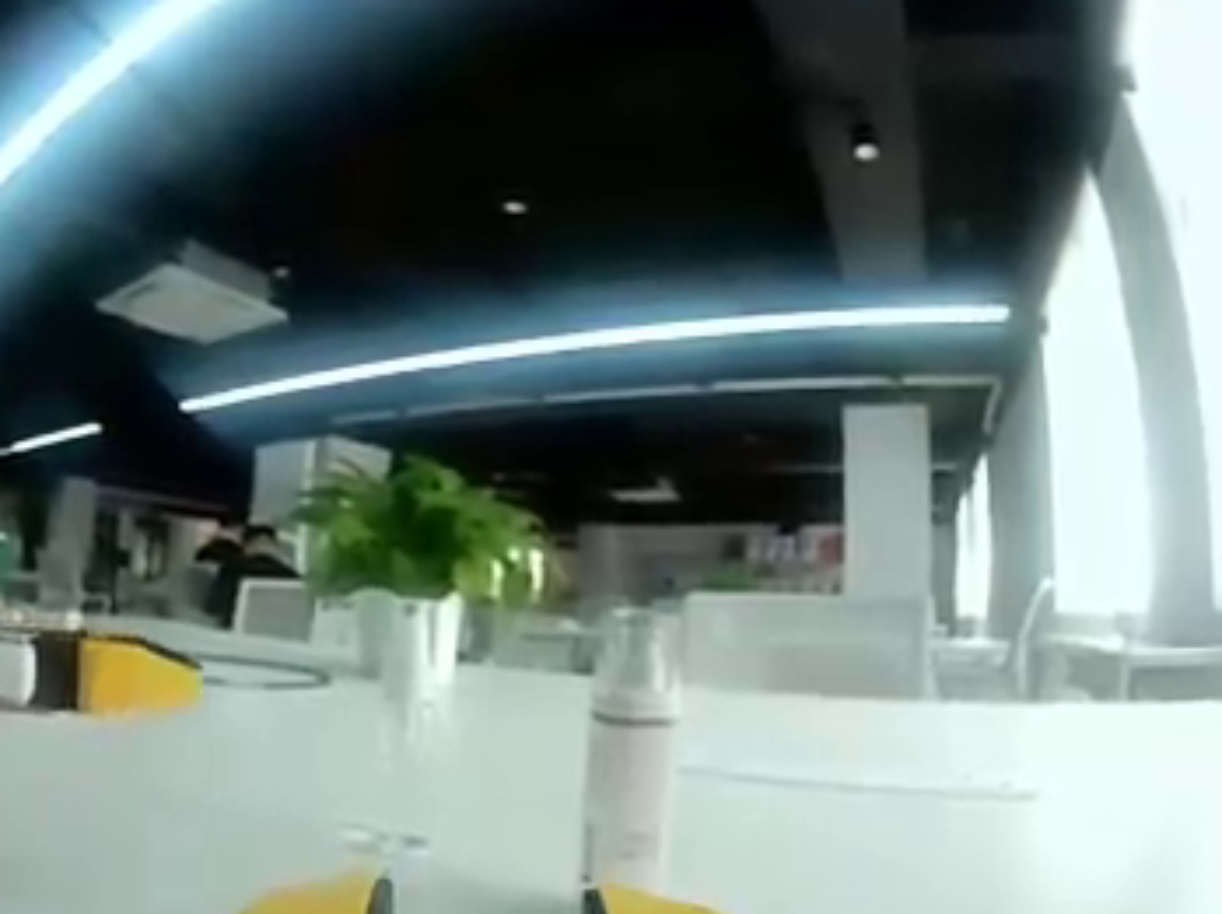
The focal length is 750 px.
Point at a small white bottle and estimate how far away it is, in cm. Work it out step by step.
Location: (635, 677)
Edge pixels: (591, 745), (675, 752)
Size in pixels = √((675 - 591)² + (752 - 745)²) = 84 px
Physical size ≈ 3.2 cm
Depth = focal length × physical size / size in pixels = 750 × 3.2 / 84 = 28.6 cm
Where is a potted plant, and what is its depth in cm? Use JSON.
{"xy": [418, 544], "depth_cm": 97.7}
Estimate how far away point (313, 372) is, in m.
4.81
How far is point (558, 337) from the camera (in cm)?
426.0
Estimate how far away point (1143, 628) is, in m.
1.88
